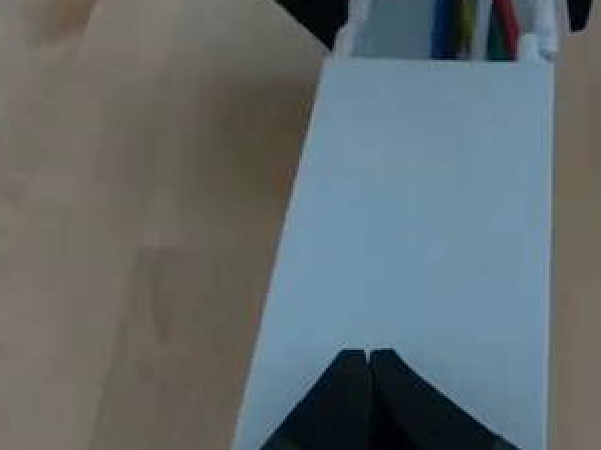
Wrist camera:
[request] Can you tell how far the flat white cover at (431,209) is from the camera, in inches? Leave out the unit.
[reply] 4.9
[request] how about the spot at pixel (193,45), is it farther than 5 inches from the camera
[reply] Yes
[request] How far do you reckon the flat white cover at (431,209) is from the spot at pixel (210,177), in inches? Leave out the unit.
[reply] 5.2
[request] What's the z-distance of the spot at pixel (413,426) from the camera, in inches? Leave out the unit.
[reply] 3.0
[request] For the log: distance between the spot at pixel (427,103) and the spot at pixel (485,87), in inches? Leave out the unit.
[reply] 0.5
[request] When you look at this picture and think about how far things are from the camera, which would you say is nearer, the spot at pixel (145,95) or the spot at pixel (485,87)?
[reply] spot at pixel (485,87)
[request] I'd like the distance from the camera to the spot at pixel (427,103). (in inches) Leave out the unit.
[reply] 5.5
